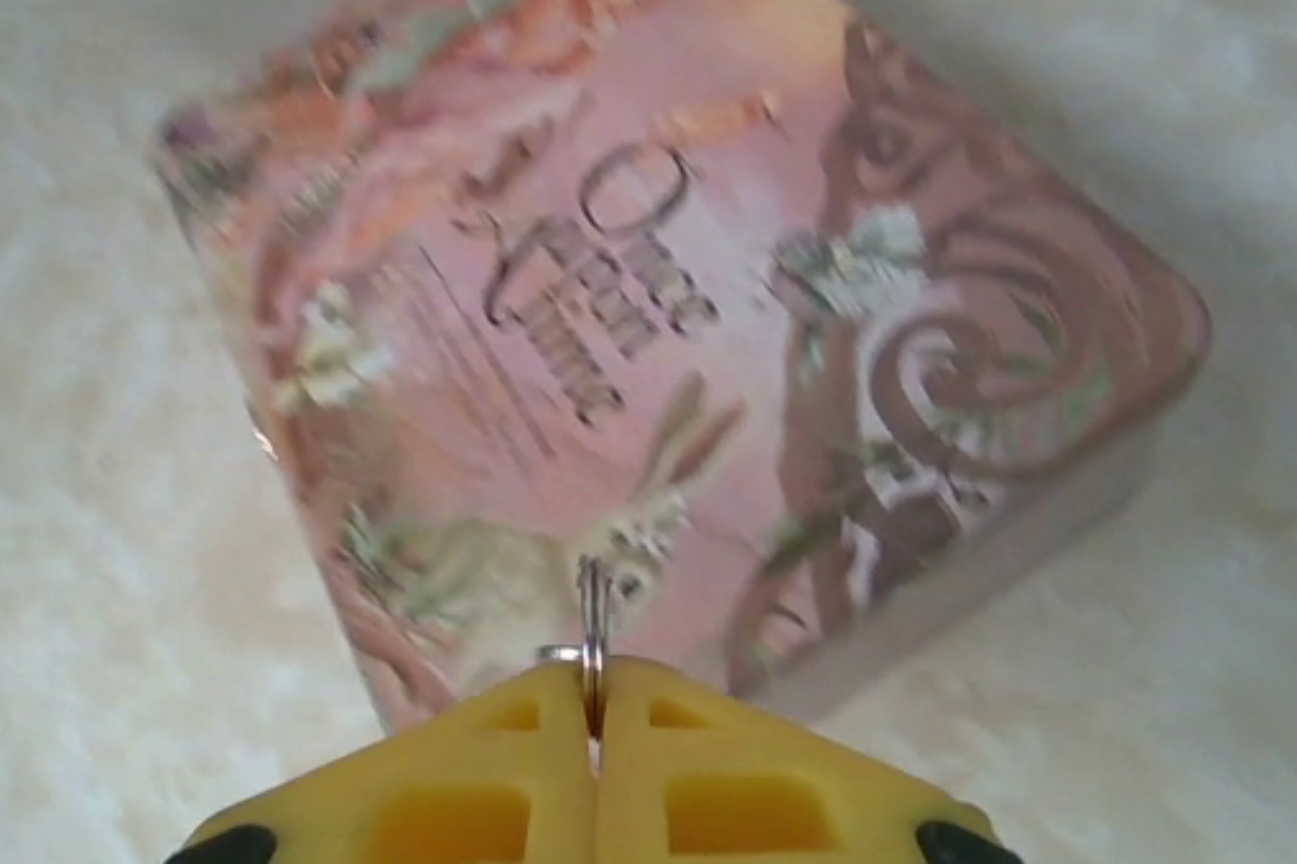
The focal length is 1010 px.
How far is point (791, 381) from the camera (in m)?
0.205
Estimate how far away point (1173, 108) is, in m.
0.294
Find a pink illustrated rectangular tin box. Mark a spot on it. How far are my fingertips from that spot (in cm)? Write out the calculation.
Where the fingertips would meet: pixel (588, 718), depth ≈ 9.3 cm
Pink illustrated rectangular tin box: pixel (607, 253), depth ≈ 23.7 cm
Ahead = object depth - fingertip depth = 23.7 - 9.3 = 14.4 cm
Right of the fingertips ≈ 0.6 cm
Down from the fingertips ≈ -5.6 cm
Straight-line distance = √(ahead² + right² + down²) = √(14.4² + 0.6² + (-5.6)²) = 15.5 cm
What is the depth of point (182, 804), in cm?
30.4
